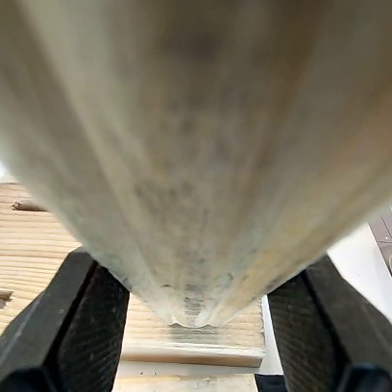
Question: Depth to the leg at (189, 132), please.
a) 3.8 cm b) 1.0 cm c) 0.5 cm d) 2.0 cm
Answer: a

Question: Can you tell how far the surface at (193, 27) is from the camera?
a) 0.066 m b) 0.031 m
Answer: b

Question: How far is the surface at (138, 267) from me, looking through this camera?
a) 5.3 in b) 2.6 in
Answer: b

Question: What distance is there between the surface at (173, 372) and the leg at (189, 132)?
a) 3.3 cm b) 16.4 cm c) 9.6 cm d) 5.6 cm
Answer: b

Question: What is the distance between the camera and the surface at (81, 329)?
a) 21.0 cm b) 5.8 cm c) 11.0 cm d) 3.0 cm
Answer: b

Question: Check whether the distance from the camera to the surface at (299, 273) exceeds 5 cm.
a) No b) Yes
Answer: b

